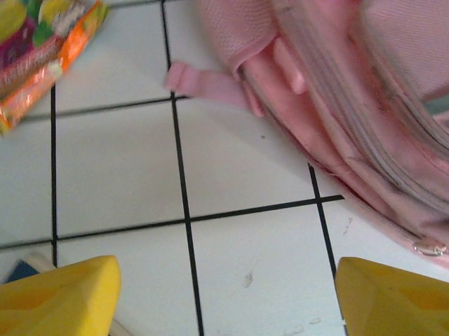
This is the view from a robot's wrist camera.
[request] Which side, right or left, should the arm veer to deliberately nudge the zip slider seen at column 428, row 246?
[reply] right
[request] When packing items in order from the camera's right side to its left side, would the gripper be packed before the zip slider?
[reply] no
